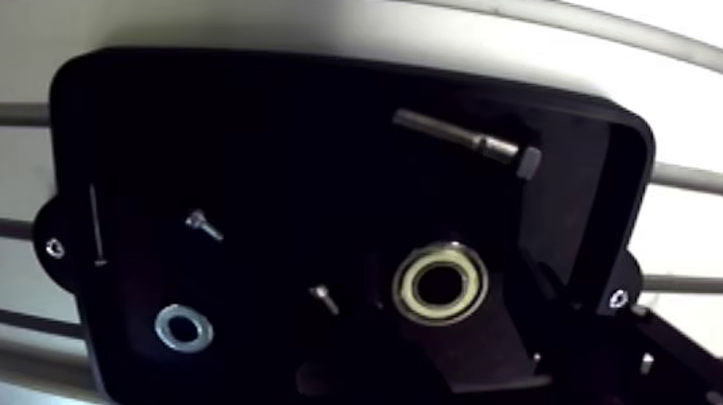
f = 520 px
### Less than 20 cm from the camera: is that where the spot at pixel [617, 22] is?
yes

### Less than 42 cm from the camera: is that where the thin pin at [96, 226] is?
yes

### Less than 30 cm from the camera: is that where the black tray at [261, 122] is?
yes

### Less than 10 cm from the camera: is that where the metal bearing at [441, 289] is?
no

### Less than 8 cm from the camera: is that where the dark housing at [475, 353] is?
no

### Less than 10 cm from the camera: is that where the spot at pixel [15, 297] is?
no

